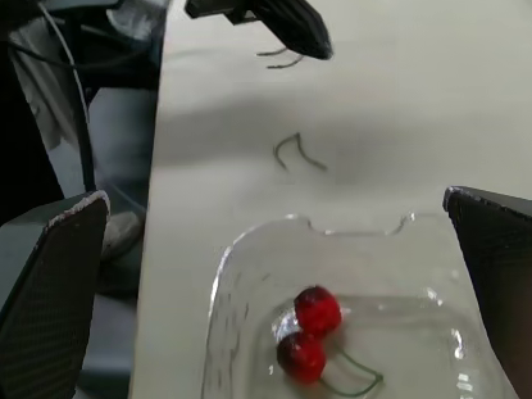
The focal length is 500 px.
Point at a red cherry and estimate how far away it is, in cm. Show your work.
Location: (317, 308)
Edges: (304, 290), (329, 331)
Span in pixels = √((329 - 304)² + (331 - 290)²) = 48 px
Physical span ≈ 3.0 cm
Distance = focal length × physical span / span in pixels = 500 × 3.0 / 48 = 31.2 cm
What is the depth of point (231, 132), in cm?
46.7
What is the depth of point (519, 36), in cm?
47.3
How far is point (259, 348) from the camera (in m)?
0.328
